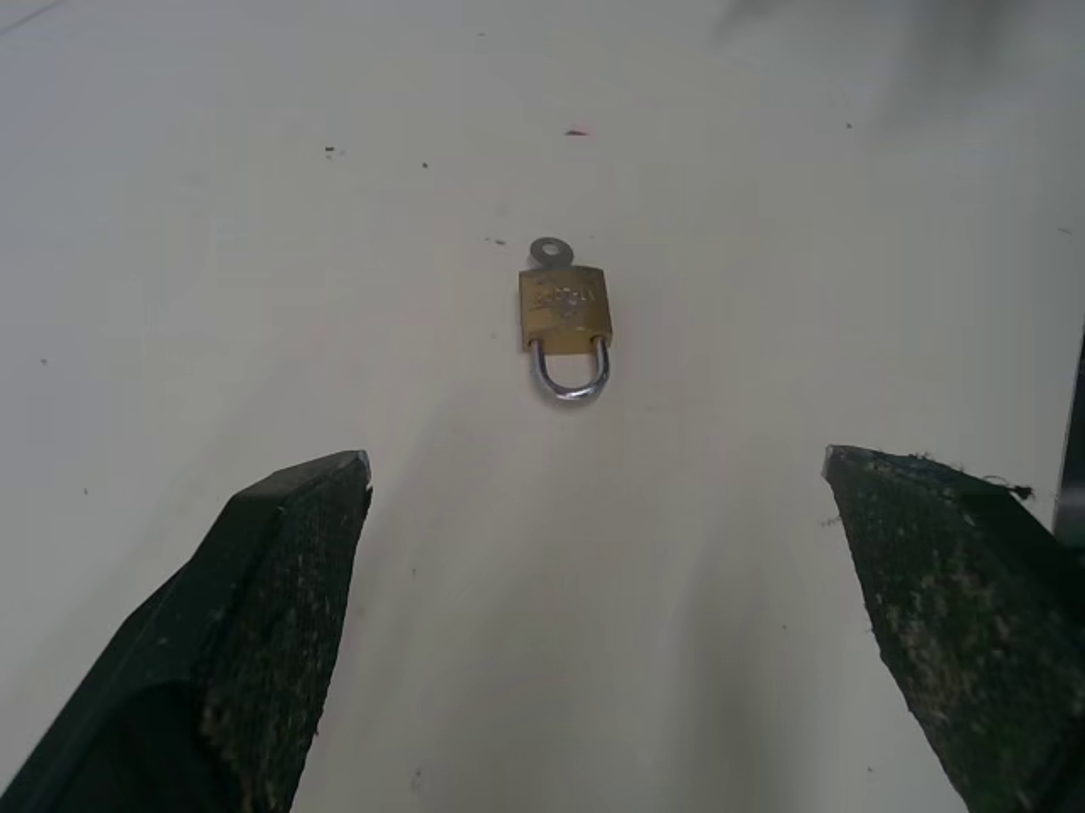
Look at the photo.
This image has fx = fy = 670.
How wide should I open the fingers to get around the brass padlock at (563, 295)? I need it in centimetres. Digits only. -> 2.2
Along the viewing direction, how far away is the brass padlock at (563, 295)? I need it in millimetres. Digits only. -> 173
